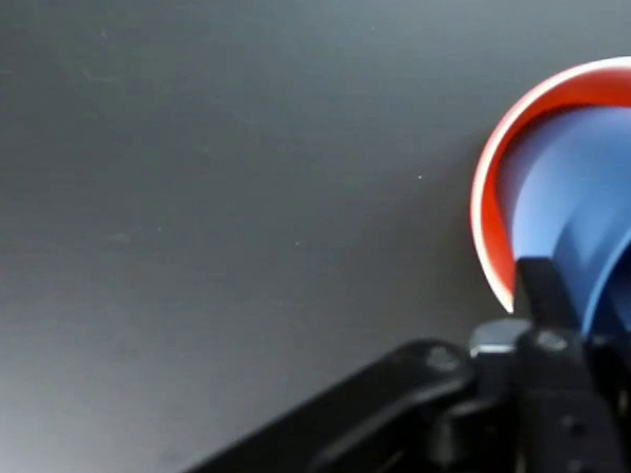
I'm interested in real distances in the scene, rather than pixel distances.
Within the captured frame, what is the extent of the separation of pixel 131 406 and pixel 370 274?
143mm

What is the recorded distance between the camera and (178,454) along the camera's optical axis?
42.1 centimetres

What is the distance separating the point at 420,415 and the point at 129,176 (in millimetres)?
324

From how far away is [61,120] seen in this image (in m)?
0.41

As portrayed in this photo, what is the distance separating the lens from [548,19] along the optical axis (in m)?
0.37

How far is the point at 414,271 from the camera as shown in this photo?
1.285 ft

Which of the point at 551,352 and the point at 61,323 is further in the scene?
the point at 61,323

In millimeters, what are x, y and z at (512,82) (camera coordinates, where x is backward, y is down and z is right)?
(-375, -77, 98)

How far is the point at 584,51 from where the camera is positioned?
36.8 centimetres

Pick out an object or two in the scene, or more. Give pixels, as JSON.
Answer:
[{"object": "red cup", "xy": [492, 202]}]

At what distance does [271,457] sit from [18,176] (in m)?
0.36

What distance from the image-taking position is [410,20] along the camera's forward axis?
1.248ft

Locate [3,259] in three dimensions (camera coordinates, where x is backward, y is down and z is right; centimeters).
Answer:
(-42.5, 1.2, -15.9)

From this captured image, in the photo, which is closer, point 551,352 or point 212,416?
point 551,352

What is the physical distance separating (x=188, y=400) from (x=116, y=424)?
0.133ft

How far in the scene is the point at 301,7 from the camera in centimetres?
38.8

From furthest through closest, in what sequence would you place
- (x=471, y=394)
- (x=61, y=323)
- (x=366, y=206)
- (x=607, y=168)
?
1. (x=61, y=323)
2. (x=366, y=206)
3. (x=607, y=168)
4. (x=471, y=394)

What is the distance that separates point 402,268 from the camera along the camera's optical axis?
39.3 cm
